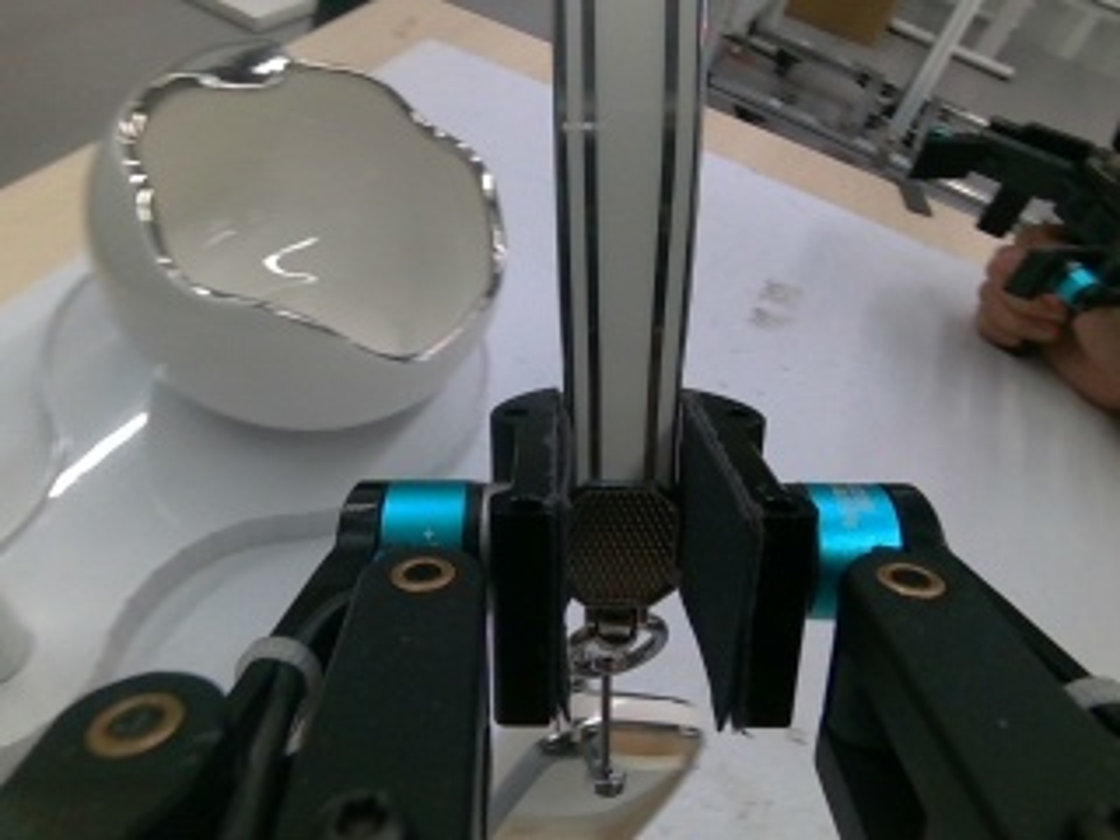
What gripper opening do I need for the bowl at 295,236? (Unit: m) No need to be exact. 0.12 m.
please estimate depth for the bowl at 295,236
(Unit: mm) 288 mm.
